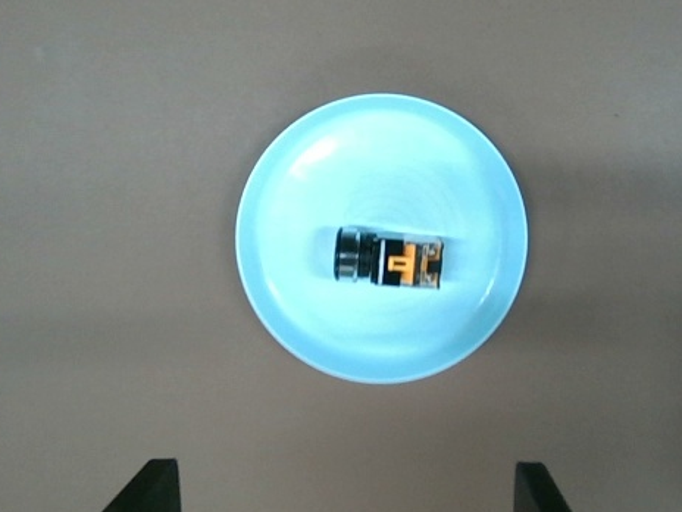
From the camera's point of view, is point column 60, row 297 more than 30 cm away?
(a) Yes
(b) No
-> (a)
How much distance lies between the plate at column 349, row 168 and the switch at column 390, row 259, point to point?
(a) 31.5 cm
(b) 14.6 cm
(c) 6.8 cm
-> (c)
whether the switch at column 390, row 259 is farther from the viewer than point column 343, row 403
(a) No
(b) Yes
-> (a)
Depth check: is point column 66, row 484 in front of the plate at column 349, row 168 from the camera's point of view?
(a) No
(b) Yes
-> (a)
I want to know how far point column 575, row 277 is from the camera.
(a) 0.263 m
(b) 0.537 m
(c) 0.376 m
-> (c)
